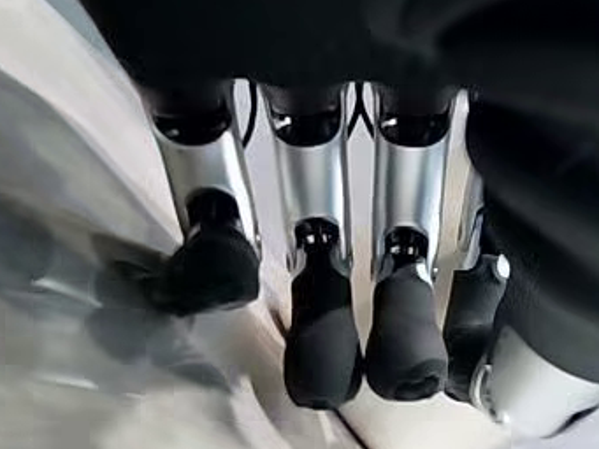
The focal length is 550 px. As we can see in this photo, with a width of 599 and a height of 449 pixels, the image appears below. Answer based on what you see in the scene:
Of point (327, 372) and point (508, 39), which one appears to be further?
point (327, 372)

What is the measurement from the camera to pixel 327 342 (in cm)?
12.8

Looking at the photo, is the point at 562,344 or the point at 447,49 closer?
the point at 447,49

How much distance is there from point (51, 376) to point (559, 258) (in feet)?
0.239

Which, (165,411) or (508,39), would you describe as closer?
(508,39)

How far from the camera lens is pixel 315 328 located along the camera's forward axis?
0.130 metres

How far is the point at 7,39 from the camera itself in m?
0.178

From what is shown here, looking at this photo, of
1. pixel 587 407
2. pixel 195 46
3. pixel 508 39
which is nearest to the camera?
pixel 508 39

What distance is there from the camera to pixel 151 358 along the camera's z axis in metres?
0.110

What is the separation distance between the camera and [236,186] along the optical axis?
13.6 centimetres

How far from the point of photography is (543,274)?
0.242 feet

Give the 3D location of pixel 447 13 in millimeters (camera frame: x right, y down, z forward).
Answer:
(14, -19, 53)

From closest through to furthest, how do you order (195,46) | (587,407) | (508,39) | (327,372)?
(508,39)
(195,46)
(587,407)
(327,372)

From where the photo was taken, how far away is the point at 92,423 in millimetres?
80

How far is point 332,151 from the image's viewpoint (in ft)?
0.458

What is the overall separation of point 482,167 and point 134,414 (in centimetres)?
6.6

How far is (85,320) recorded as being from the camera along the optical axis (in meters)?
0.101

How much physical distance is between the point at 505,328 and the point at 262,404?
6.5 centimetres

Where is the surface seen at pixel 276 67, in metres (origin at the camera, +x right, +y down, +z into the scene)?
(-0.002, -0.019, 0.075)

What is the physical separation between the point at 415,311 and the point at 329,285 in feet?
0.078

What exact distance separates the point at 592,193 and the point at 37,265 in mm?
89

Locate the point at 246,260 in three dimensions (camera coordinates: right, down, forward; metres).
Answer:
(-0.013, 0.009, 0.137)
